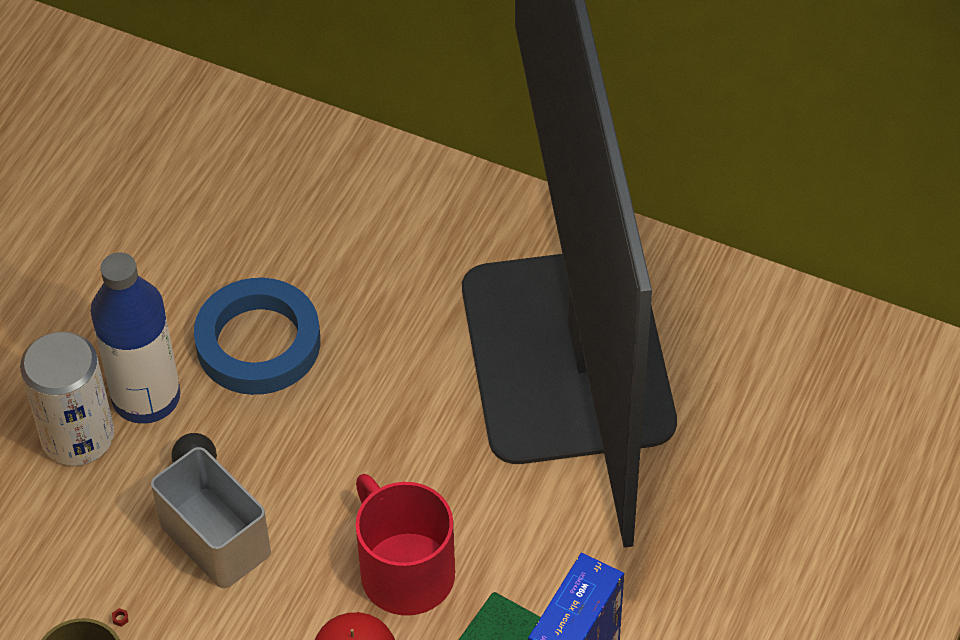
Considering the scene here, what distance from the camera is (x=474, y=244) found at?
239.7 centimetres

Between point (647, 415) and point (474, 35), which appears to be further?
point (474, 35)

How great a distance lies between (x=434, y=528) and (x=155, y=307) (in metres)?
0.306

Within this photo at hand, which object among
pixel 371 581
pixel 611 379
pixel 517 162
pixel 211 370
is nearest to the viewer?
pixel 611 379

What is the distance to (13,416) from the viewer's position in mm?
2291

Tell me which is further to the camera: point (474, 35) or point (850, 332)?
point (474, 35)

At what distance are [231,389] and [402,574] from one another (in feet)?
0.953

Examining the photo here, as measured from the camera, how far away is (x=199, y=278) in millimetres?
2378

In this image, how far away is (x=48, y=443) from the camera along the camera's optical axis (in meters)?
2.236

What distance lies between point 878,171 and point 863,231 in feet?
0.344

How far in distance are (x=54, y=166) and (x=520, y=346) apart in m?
0.501

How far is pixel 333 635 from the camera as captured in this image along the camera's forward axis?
82.14 inches

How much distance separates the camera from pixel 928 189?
3.389 meters

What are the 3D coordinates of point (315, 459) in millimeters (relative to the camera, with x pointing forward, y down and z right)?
(2260, 124, -146)

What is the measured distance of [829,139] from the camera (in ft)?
11.290

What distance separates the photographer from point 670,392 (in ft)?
7.501

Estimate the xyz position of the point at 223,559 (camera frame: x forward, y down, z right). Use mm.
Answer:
(2147, 202, -217)
